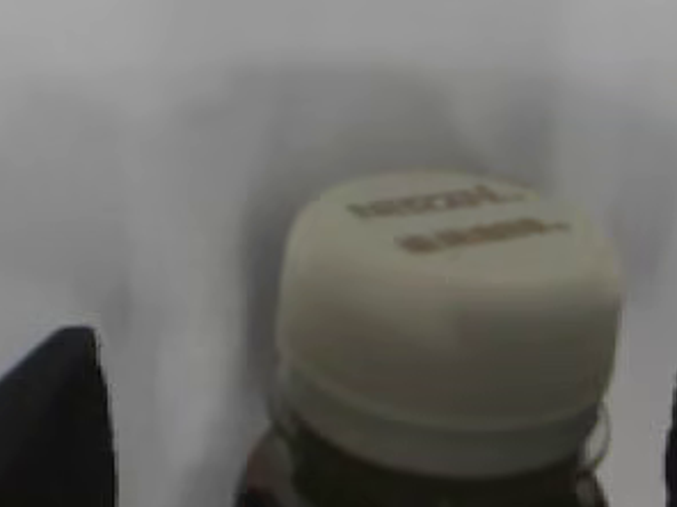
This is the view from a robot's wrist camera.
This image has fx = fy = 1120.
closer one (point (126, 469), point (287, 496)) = point (287, 496)
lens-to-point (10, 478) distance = 0.093 m
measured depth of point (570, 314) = 0.098 m
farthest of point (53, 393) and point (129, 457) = point (129, 457)
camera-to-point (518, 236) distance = 0.102 m
